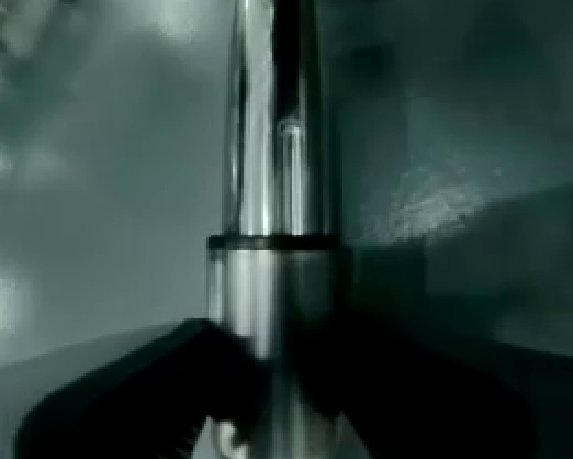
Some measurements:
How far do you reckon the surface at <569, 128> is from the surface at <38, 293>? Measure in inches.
around 13.0 inches
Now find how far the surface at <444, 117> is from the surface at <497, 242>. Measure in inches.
around 2.3 inches
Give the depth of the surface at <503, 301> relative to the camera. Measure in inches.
around 4.8 inches
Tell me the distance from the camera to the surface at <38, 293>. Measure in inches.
around 8.3 inches
